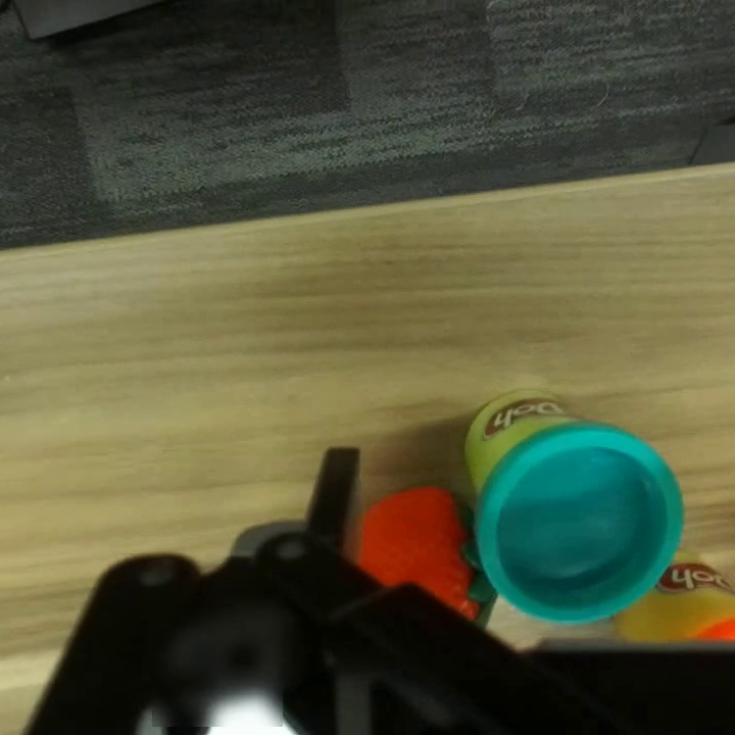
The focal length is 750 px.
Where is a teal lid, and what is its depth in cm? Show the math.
Position in the image: (579, 503)
Edges: (495, 587), (659, 456)
Span in pixels = sqrt((659 - 495)^2 + (587 - 456)^2) = 210 px
Actual span: about 5.0 cm
Depth = focal length * actual span / span in pixels = 750 * 5.0 / 210 = 17.9 cm
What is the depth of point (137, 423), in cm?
21.4
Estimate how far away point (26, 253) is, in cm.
19.9
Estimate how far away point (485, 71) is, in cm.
123.2
